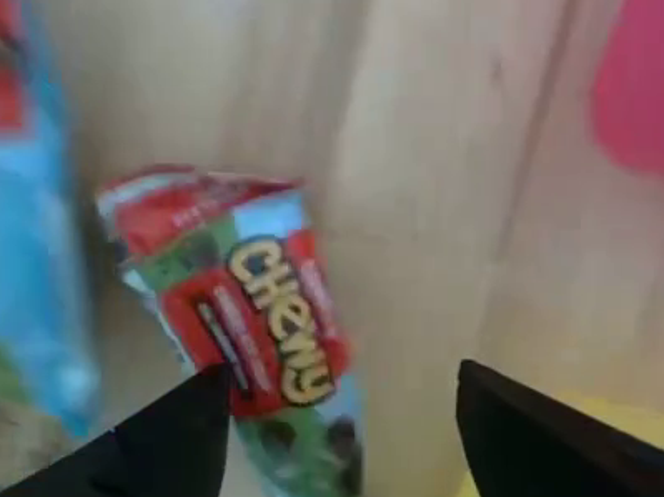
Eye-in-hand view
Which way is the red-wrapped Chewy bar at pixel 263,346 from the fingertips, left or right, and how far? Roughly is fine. Should be 15 mm to the left.
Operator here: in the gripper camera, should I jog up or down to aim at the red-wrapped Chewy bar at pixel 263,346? It's up.
